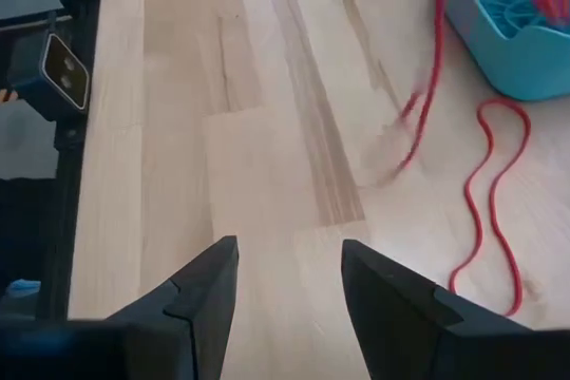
[request] How far am I from the teal basket at (534, 56), measured at the fingertips? Tell me briefly.
[reply] It measures 20.1 cm.
